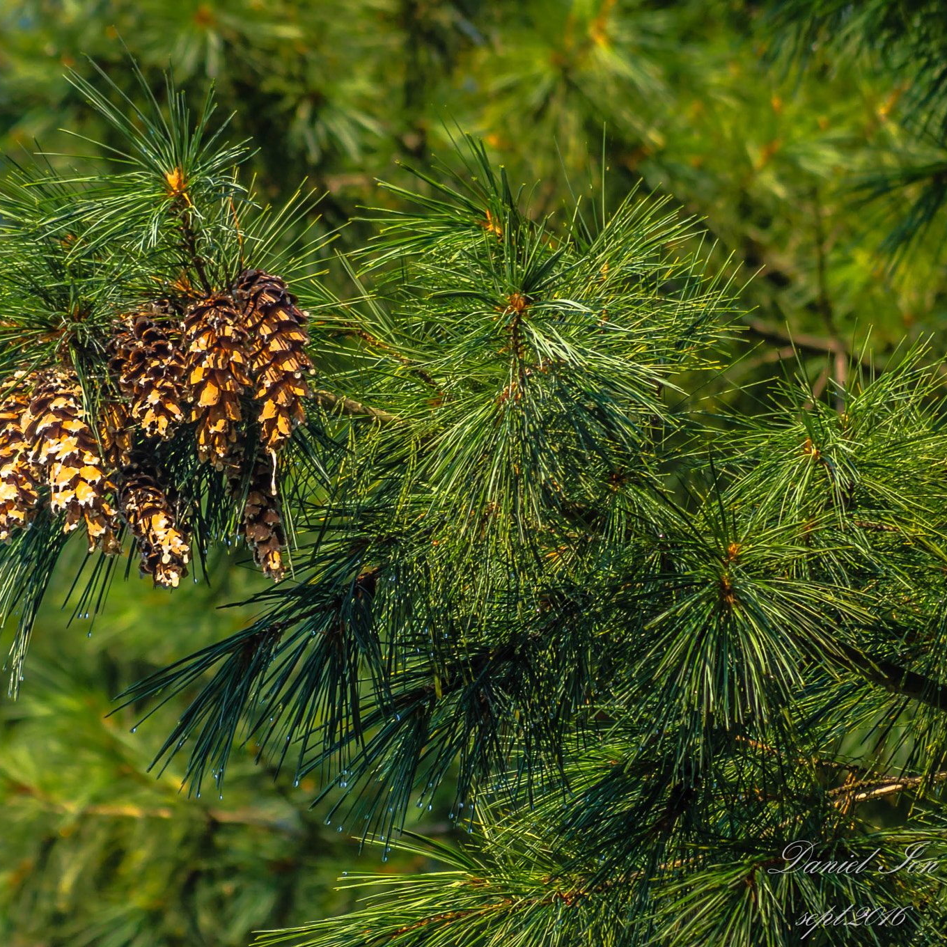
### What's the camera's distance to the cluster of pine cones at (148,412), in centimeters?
Roughly 103.7 cm

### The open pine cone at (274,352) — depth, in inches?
Roughly 40.2 in

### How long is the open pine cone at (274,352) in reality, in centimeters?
Roughly 11.4 cm

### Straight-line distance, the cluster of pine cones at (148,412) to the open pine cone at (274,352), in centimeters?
Roughly 9.3 cm

